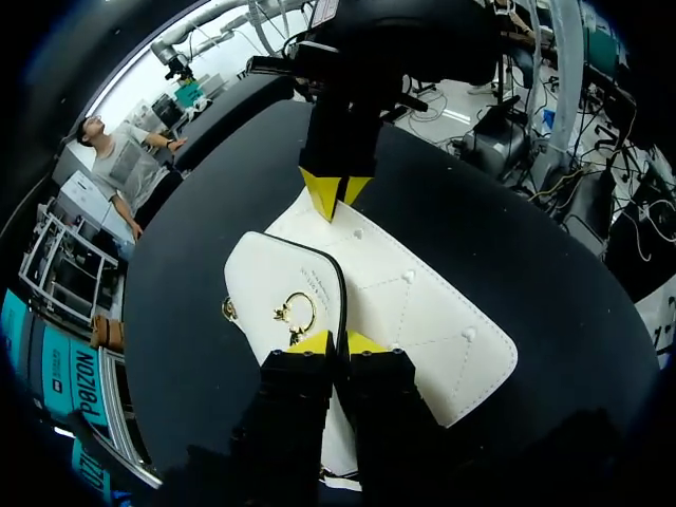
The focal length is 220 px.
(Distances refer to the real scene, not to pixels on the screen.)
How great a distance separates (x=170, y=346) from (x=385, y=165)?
1.288 ft

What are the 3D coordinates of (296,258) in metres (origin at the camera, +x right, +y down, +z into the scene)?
(-0.030, 0.005, 0.161)

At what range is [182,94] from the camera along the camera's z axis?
2564 millimetres

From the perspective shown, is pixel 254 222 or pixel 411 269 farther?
pixel 254 222

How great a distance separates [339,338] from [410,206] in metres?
0.15

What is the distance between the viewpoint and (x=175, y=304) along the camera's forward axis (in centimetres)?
27.9

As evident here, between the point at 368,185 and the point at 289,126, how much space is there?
0.27m

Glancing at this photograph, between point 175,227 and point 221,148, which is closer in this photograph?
point 175,227

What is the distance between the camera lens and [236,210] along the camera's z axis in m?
0.32

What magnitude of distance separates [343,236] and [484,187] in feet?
0.52

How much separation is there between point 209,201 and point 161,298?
8.22 inches

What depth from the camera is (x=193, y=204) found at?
1.338 feet

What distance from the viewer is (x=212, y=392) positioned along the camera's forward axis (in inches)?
7.38

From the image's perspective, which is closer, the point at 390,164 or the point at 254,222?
the point at 390,164

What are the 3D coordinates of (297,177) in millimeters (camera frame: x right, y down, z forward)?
(-56, -102, 296)

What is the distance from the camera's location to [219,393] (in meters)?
0.18

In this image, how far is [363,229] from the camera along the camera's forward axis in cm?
15.4

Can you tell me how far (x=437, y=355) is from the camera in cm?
10.5

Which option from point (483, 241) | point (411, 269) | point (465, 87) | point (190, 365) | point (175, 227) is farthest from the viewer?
point (465, 87)

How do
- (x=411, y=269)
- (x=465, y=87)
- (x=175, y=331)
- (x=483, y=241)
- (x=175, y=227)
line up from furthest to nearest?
1. (x=465, y=87)
2. (x=175, y=227)
3. (x=175, y=331)
4. (x=483, y=241)
5. (x=411, y=269)

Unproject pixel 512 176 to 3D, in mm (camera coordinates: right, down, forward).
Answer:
(816, -348, 762)

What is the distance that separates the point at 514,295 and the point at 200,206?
0.51 metres

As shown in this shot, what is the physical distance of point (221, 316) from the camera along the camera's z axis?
0.761 feet
